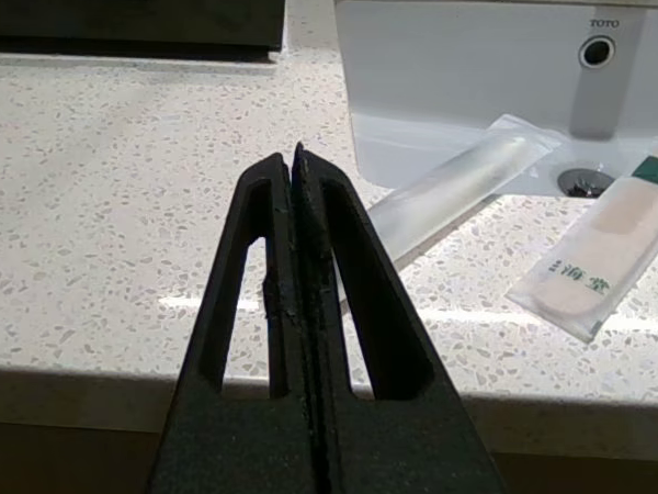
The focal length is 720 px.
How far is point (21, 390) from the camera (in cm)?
28.5
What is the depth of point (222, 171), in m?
0.382
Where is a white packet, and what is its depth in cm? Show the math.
Location: (575, 285)
Edges: (588, 211), (652, 259)
Span in the image = sqrt((652 - 588)^2 + (259 - 211)^2) = 80 px
True span ≈ 3.8 cm
Distance = focal length * true span / span in the image = 720 * 3.8 / 80 = 34.2 cm
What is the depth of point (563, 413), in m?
0.275
